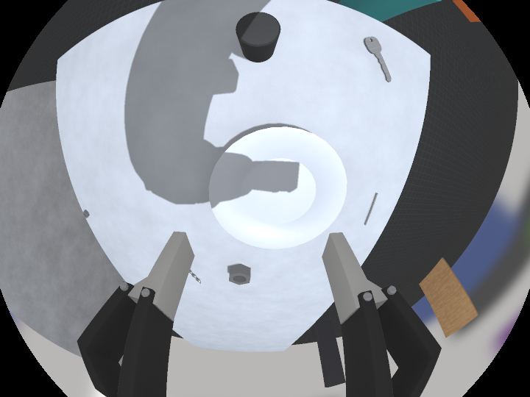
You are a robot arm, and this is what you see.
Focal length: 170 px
The lateral shift required before the jaws line up with the plate at <277, 187> is 1.9 cm to the right.
The lateral shift required before the jaws line up with the nut at <239, 271> is 3.1 cm to the left.
The lateral shift required before the jaws line up with the drill bit at <194, 276> is 11.6 cm to the left.
The lateral shift required before the jaws line up with point <202, 301> is 13.3 cm to the left.
The lateral shift required before the jaws line up with point <218, 209> is 4.3 cm to the left.
The lateral shift required before the jaws line up with the driver bit at <371, 209> is 14.7 cm to the right.
